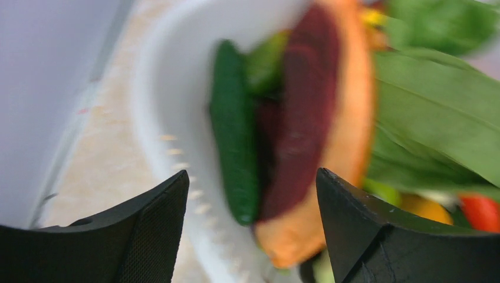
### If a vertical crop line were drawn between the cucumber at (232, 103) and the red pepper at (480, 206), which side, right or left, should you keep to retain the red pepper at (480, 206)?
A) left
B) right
B

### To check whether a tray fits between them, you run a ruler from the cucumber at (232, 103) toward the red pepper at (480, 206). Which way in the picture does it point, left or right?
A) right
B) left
A

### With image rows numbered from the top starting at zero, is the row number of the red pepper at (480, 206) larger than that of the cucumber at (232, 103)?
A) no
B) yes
B

